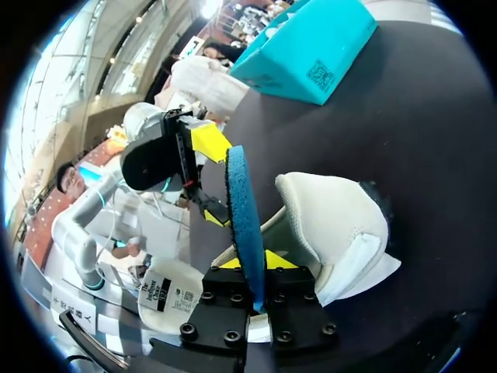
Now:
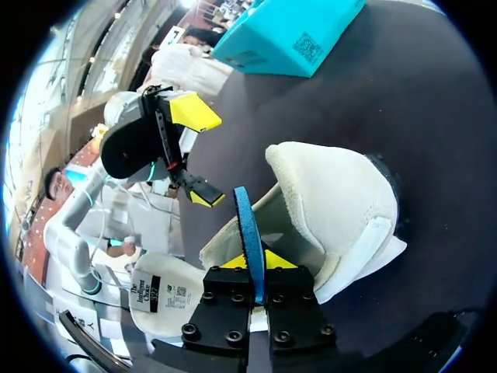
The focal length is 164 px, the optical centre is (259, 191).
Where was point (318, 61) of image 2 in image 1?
[331, 89]
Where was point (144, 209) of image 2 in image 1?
[154, 216]
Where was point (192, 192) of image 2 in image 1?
[206, 210]
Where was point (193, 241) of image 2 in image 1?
[201, 251]
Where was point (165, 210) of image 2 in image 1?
[175, 219]
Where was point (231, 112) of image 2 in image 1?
[246, 131]
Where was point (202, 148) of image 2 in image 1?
[217, 167]
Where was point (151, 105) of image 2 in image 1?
[172, 127]
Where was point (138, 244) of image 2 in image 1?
[143, 247]
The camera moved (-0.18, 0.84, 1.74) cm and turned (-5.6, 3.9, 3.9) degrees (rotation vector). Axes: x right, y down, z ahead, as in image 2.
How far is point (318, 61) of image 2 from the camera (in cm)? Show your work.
Match in image 1: (331, 89)
Lens distortion: too large to triangulate
Depth ≈ 19.1 cm
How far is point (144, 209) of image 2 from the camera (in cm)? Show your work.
Match in image 1: (154, 216)
Lens distortion: too large to triangulate
Depth ≈ 76.6 cm
